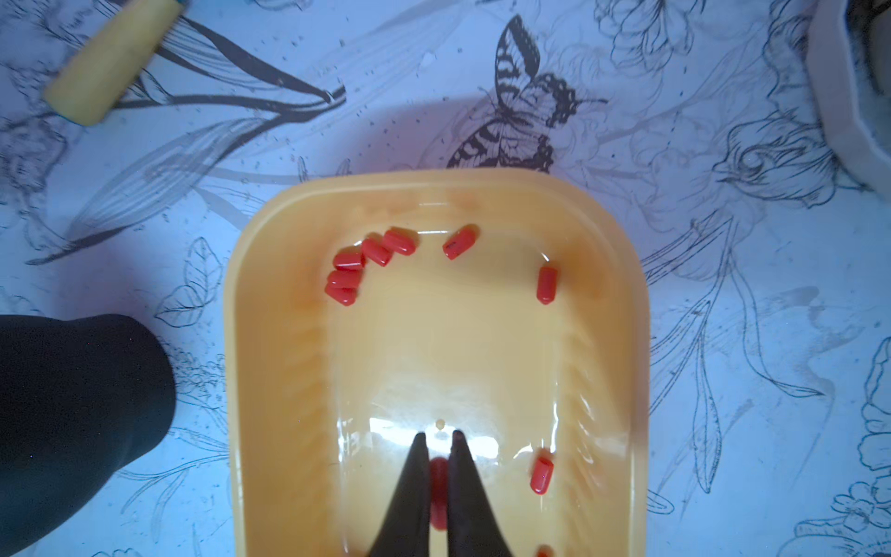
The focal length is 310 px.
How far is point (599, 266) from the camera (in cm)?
12.1
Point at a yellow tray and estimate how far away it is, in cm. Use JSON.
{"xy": [434, 346], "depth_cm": 18.5}
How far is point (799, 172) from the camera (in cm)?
15.2
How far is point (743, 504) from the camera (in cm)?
16.5
